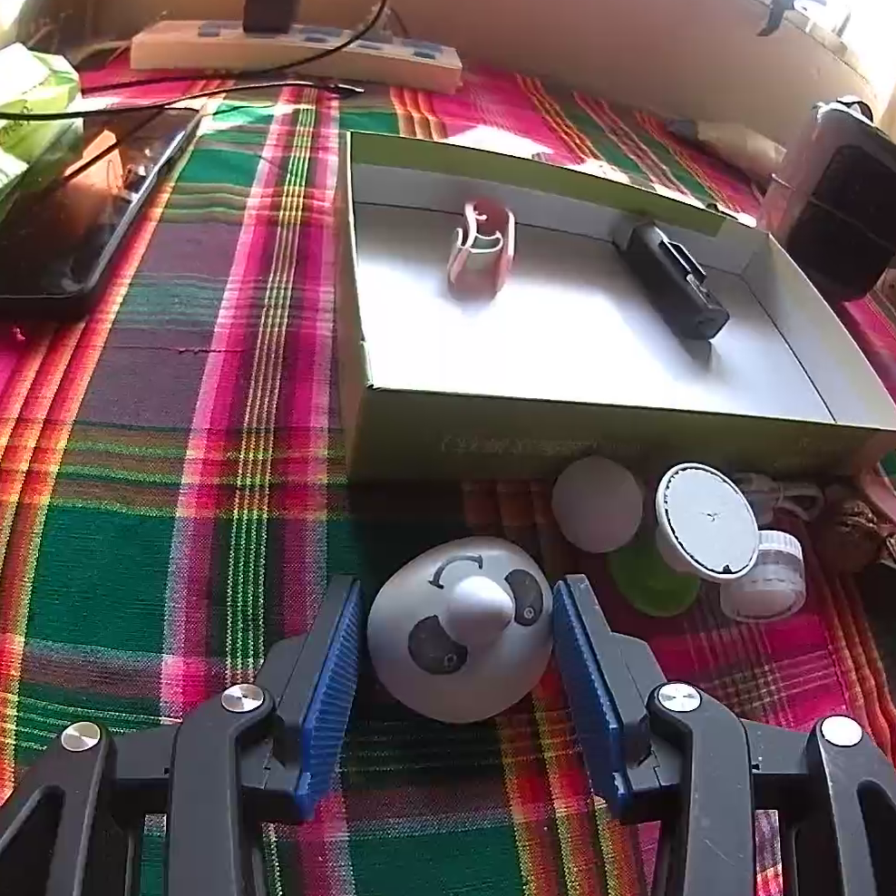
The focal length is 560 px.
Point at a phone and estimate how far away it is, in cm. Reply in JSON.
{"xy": [38, 256], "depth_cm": 15.0}
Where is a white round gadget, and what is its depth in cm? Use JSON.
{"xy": [461, 619], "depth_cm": 10.8}
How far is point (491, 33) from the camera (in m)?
0.44
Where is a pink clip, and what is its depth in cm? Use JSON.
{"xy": [482, 256], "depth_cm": 20.2}
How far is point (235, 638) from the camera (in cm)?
11.4
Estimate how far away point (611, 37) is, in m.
0.45
